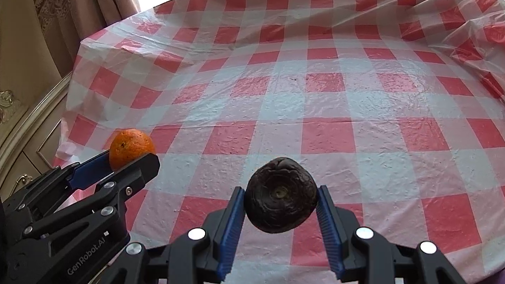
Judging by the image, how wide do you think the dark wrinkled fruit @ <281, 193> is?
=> 41 mm.
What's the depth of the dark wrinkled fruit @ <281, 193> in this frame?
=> 112 mm.
